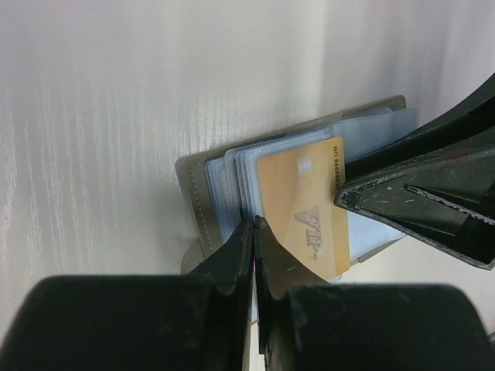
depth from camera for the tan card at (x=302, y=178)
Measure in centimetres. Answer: 15.8
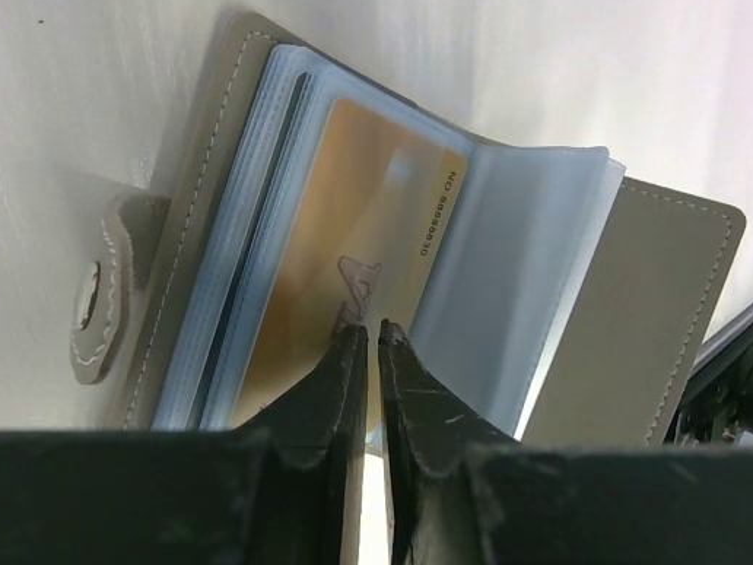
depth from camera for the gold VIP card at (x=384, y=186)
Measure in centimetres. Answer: 14.2
